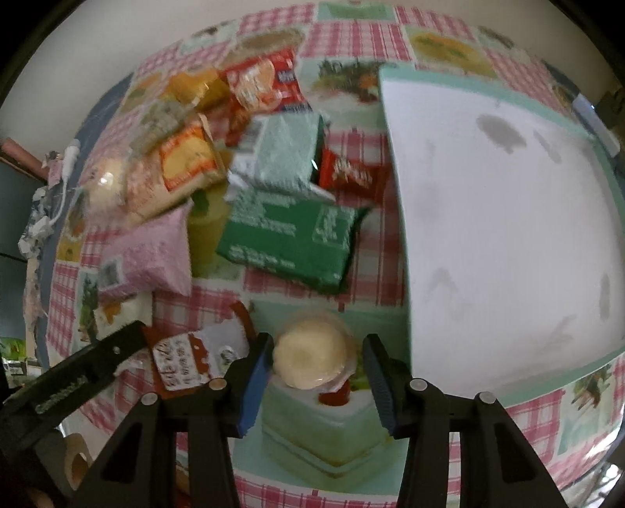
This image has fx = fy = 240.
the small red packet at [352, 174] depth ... 12.9 centimetres.
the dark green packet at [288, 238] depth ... 11.8 centimetres.
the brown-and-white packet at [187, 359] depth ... 11.4 centimetres.
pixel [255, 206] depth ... 12.3 centimetres.
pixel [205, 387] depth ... 7.1 centimetres.
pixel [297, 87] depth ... 15.5 centimetres.
